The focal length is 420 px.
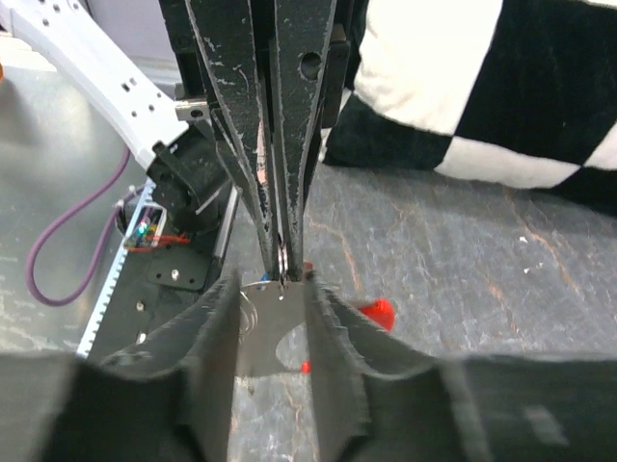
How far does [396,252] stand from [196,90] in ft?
1.30

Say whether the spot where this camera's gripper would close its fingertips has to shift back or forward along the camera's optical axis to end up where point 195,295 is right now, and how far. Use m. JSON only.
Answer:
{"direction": "forward", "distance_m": 0.327}

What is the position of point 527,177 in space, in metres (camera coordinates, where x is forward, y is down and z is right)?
(0.522, -0.065, 0.263)

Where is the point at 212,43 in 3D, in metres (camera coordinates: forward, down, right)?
(0.135, -0.062, -0.032)

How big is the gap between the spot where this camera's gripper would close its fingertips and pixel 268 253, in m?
0.01

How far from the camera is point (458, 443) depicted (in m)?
0.03

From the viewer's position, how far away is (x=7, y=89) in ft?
2.05

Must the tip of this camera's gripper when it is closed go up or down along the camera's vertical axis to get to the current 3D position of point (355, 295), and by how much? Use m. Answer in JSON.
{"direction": "down", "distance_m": 0.060}

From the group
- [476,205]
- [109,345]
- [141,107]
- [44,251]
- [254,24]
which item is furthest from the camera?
[476,205]

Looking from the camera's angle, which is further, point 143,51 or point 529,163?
point 143,51

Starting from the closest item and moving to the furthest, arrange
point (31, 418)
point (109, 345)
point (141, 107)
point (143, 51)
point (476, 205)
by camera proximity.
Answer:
point (31, 418)
point (141, 107)
point (109, 345)
point (476, 205)
point (143, 51)

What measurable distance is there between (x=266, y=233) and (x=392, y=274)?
1.262 feet

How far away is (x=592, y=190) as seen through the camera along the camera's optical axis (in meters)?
0.55

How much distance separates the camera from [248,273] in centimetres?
50.0

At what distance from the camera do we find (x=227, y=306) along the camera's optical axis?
0.347 ft

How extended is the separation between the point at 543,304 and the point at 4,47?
0.92 metres

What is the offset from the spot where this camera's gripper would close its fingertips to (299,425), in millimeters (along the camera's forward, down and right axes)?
(267, 178, 4)

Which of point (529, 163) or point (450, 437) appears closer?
point (450, 437)

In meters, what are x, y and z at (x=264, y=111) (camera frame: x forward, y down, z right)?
(0.147, -0.043, -0.016)

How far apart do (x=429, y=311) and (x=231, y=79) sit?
1.379 ft

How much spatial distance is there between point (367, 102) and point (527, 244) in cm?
28.0

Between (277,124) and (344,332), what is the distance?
86 millimetres

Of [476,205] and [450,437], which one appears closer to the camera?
[450,437]

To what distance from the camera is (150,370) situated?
6.5 cm

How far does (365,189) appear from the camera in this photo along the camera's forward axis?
589mm

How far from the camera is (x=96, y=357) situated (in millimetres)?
423

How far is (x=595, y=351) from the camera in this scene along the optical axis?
49.3 cm
